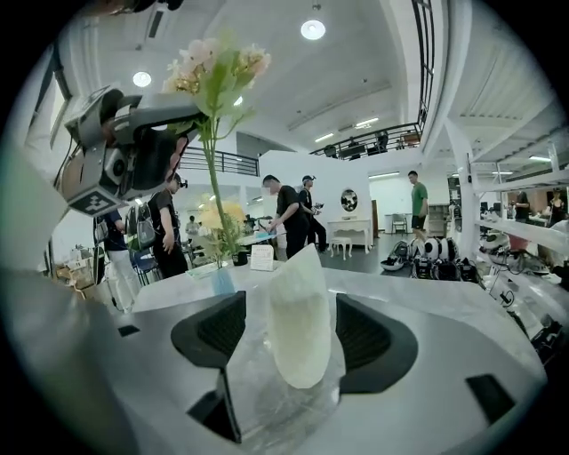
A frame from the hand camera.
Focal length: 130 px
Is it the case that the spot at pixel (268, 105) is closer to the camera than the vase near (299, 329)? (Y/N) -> N
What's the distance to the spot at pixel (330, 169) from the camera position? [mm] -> 3440 mm
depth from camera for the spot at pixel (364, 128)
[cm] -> 558.9 cm
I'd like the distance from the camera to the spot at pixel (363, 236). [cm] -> 281.1 cm
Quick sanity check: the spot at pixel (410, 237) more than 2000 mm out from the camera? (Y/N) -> Y
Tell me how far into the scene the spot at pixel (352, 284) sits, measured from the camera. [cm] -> 39.4 cm
